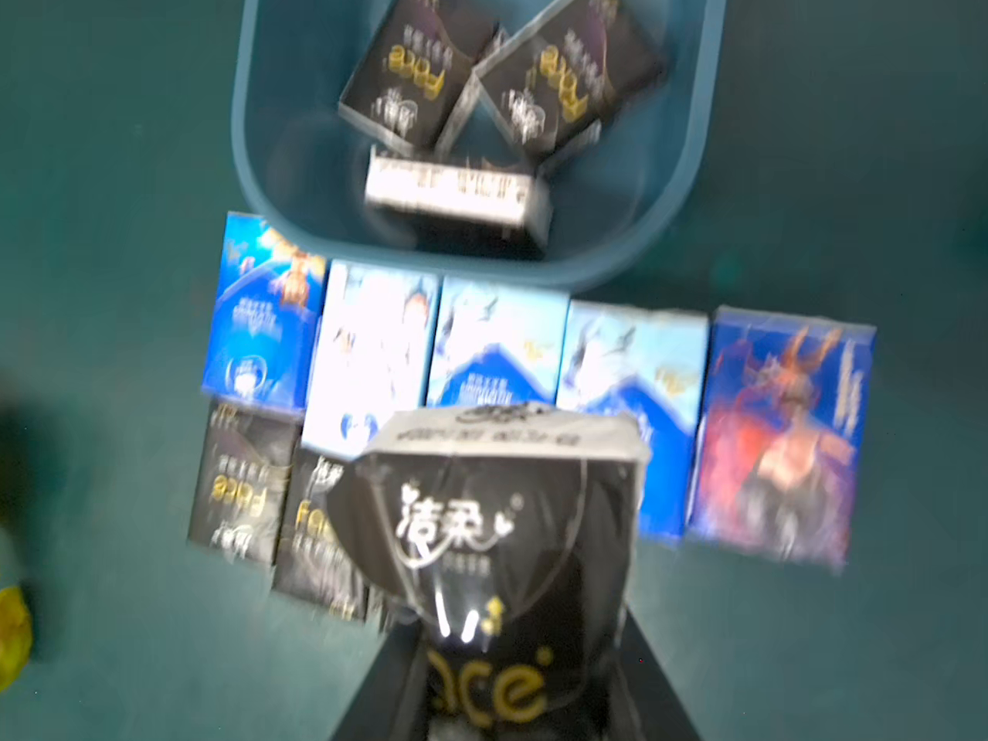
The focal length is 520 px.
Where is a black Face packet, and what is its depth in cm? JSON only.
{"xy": [582, 60], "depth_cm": 20.2}
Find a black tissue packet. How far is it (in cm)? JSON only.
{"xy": [402, 96], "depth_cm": 22.1}
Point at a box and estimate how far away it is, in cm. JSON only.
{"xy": [789, 369], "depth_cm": 18.3}
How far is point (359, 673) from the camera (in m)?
0.24
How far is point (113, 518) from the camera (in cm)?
27.4
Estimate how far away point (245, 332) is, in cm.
23.0
